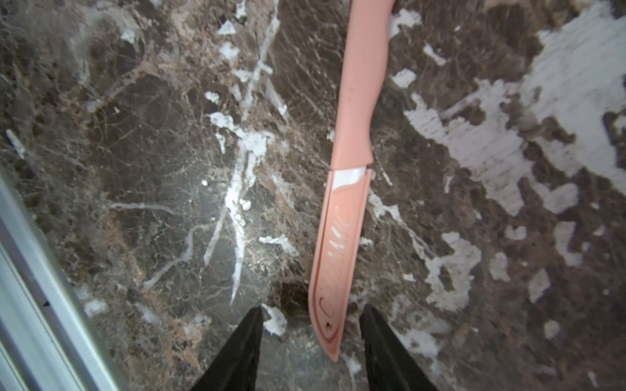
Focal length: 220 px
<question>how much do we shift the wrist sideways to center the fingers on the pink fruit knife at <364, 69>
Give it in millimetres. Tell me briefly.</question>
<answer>Roughly 22 millimetres right for the pink fruit knife at <364, 69>.</answer>
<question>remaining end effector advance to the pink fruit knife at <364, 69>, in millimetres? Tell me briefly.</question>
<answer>The pink fruit knife at <364, 69> is 45 millimetres ahead.</answer>
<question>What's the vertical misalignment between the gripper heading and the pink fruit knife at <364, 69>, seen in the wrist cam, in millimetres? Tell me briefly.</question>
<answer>Moving 91 millimetres up aligns it.</answer>
